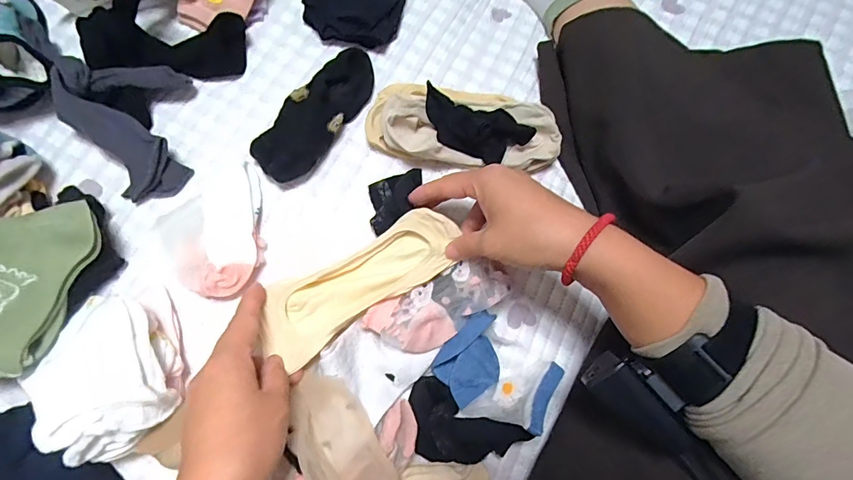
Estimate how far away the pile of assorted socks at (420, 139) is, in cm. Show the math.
Endpoints: (366, 117), (561, 137)
Actual size ~ 18.5 cm
Apparent size = sqrt((561 - 366)**2 + (137 - 117)**2) = 196 px
Focal length ~ 440 px
Distance = focal length * actual size / apparent size = 440 * 18.5 / 196 = 41.5 cm
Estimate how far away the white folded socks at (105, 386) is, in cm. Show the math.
Endpoints: (27, 394), (187, 362)
Actual size ~ 12.1 cm
Apparent size = sqrt((187 - 27)**2 + (394 - 362)**2) = 163 px
Distance = focal length * actual size / apparent size = 440 * 12.1 / 163 = 32.7 cm
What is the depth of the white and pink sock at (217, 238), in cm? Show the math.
Endpoints: (165, 255), (261, 187)
Actual size ~ 10.1 cm
Apparent size = sqrt((261 - 165)**2 + (255 - 187)**2) = 118 px
Distance = focal length * actual size / apparent size = 440 * 10.1 / 118 = 37.7 cm
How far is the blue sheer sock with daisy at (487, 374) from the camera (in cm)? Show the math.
Endpoints: (439, 350), (543, 431)
Actual size ~ 10.7 cm
Apparent size = sqrt((543 - 439)**2 + (431 - 350)**2) = 132 px
Distance = focal length * actual size / apparent size = 440 * 10.7 / 132 = 35.7 cm
